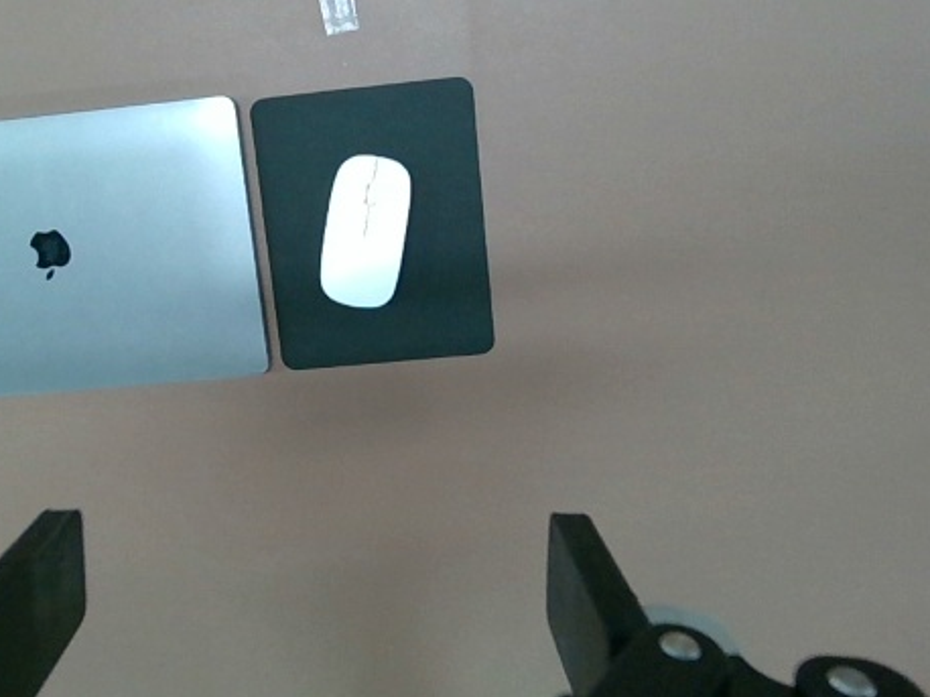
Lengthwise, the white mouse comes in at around 112 millimeters.
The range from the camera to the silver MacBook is 595 millimeters.
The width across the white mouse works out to 60 millimeters.
